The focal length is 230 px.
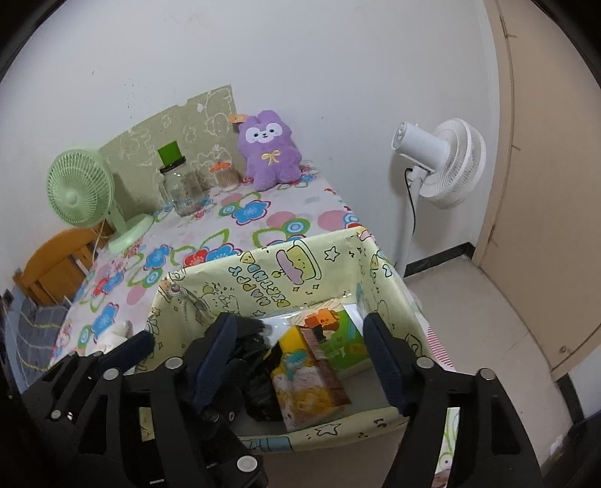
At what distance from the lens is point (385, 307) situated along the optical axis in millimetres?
147

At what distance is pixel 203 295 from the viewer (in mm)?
212

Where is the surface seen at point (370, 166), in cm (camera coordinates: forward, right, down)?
(70.3, 23.9, -30.3)

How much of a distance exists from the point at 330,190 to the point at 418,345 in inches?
15.90

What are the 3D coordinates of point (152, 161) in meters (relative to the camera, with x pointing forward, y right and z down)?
(0.545, -0.433, -0.285)

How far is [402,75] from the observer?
50.8 cm

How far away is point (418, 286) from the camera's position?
1.08m

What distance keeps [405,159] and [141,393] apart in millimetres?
874

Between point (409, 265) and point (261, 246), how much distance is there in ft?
3.16

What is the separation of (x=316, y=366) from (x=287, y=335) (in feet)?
0.12

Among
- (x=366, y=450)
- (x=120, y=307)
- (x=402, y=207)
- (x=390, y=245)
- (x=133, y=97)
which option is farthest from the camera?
(x=390, y=245)

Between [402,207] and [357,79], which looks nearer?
[357,79]

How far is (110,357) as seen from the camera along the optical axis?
100mm

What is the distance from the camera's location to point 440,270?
1.12 m

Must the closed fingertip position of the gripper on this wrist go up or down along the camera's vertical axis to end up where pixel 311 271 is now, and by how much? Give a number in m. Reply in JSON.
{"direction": "up", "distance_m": 0.024}

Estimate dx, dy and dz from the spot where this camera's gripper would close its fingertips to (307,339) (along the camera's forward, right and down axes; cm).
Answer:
(3.8, 0.6, 2.6)

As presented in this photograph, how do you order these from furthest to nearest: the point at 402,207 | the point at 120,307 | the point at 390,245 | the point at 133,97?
1. the point at 390,245
2. the point at 402,207
3. the point at 133,97
4. the point at 120,307

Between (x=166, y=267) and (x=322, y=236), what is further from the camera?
(x=166, y=267)

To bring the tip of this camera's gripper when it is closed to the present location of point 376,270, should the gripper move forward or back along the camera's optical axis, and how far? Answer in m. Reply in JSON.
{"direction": "forward", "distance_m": 0.031}

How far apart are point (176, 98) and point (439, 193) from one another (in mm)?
765

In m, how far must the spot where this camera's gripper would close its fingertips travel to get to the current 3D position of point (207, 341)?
0.06

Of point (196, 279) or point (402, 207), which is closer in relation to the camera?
point (196, 279)

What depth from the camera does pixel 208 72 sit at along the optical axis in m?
0.43

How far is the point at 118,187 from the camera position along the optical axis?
1.810 ft

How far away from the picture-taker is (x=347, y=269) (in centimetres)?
21.2

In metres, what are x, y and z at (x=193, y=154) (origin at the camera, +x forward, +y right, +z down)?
(0.569, -0.302, -0.297)

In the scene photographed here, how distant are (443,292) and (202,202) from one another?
115.0 centimetres
